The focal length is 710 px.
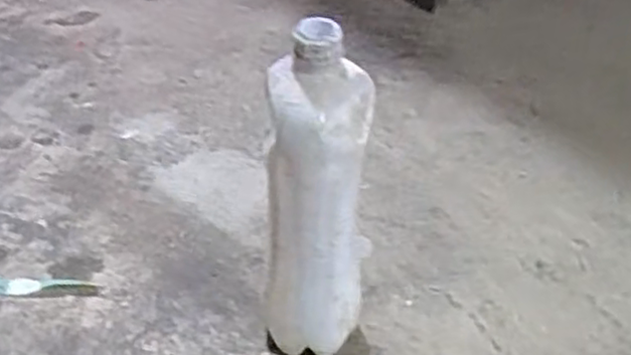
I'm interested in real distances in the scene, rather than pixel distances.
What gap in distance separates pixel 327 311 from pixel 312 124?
170 mm

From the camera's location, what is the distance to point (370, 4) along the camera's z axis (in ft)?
3.422

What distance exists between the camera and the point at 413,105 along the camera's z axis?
86.5 cm

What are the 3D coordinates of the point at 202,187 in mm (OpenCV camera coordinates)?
(-115, 10, 728)

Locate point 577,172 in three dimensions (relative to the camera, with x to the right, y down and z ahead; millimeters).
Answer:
(286, -5, 787)

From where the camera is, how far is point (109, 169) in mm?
744

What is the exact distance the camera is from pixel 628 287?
67.0cm

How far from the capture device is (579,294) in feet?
2.174

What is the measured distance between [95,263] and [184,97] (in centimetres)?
26.2

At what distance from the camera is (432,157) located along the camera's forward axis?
784mm

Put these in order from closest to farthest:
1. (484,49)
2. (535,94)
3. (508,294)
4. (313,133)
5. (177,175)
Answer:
1. (313,133)
2. (508,294)
3. (177,175)
4. (535,94)
5. (484,49)

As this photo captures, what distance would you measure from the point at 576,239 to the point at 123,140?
484mm

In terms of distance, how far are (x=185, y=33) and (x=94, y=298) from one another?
43.5cm

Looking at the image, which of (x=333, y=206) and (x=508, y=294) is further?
(x=508, y=294)

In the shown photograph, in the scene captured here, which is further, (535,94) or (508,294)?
(535,94)

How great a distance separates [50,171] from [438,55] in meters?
0.530

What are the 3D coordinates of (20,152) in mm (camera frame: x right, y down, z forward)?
(-315, -27, 756)

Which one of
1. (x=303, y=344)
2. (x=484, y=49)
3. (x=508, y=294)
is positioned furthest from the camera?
(x=484, y=49)

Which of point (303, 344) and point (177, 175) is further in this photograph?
point (177, 175)

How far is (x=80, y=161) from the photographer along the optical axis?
75.0 centimetres

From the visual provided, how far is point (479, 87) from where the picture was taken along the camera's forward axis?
92.5 centimetres

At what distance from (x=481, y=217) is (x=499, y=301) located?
0.323 feet

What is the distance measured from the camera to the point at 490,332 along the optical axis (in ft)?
2.020
